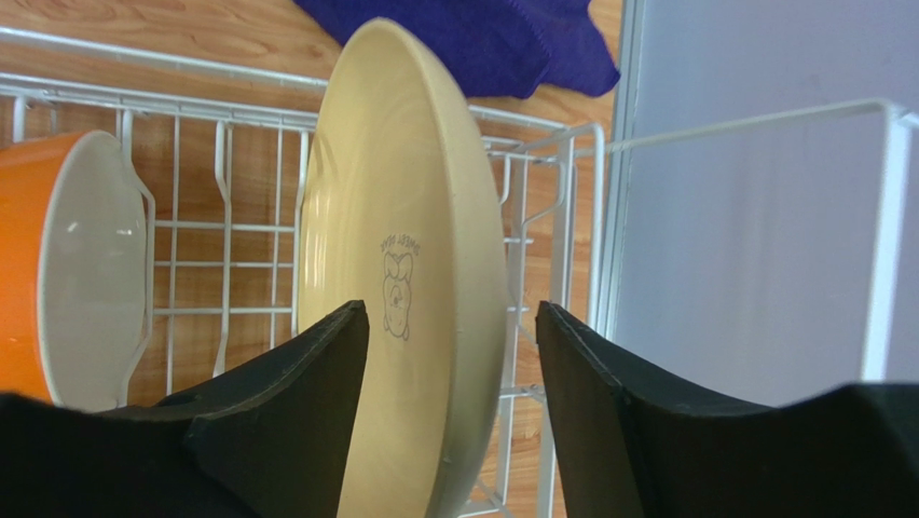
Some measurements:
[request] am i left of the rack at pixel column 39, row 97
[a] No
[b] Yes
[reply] a
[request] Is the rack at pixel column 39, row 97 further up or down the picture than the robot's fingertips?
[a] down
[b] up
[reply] b
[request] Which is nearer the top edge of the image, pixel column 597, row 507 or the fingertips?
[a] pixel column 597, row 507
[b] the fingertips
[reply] b
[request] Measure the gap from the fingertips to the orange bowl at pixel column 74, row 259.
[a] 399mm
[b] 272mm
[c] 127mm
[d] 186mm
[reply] c
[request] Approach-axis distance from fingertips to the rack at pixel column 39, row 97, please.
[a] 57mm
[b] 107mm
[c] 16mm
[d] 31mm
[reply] b
